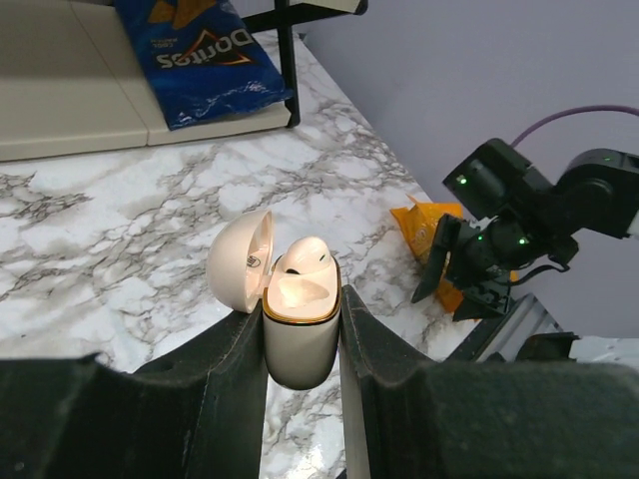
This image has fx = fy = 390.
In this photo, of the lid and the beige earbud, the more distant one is the beige earbud.
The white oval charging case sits 11 centimetres from the camera.
